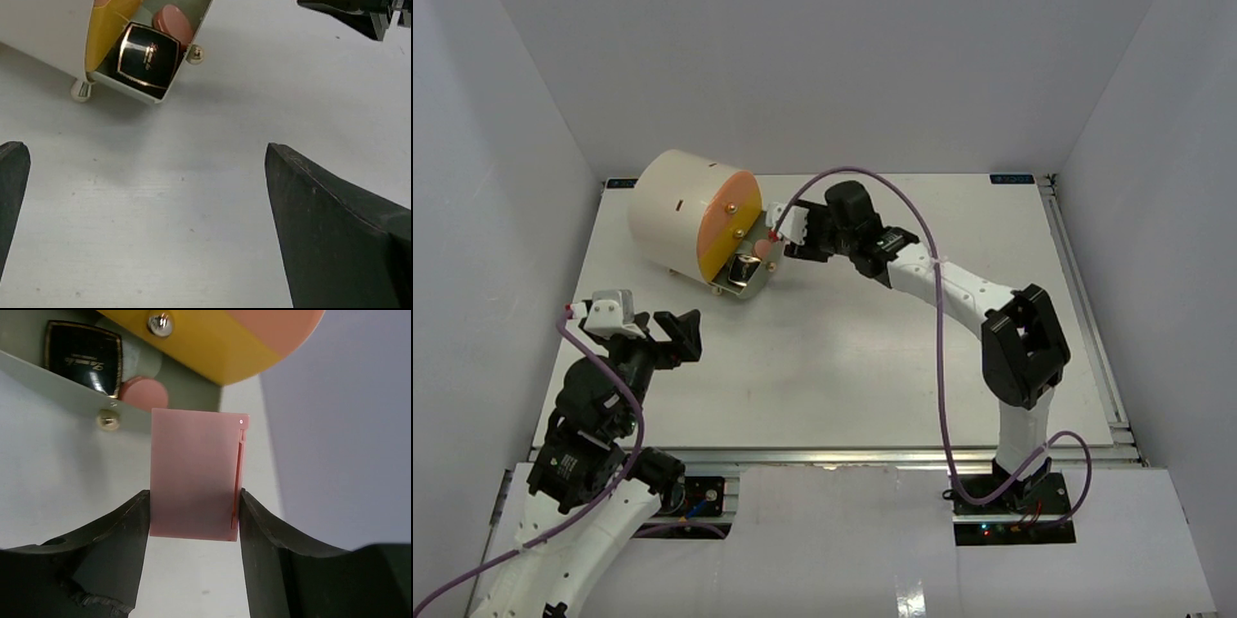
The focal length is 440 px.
fingertips to the black-gold compact @ <150, 55> along approach axis: 9.8 inches
